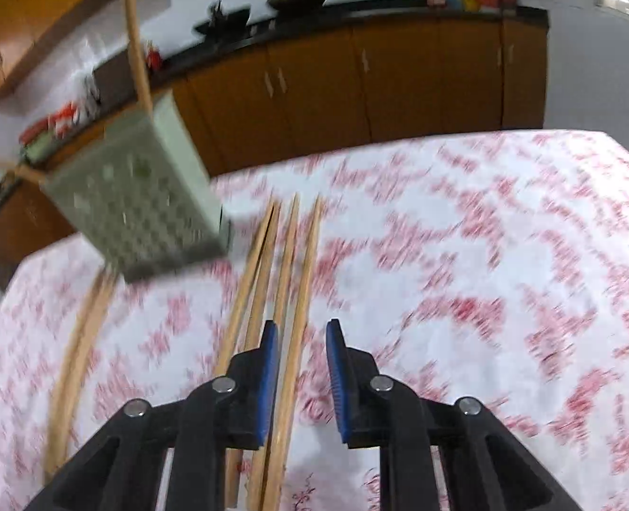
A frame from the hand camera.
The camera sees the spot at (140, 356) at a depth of 7.8 in.
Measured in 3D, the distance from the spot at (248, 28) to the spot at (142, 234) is 57.1 in.
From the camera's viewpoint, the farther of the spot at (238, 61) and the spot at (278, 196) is the spot at (238, 61).
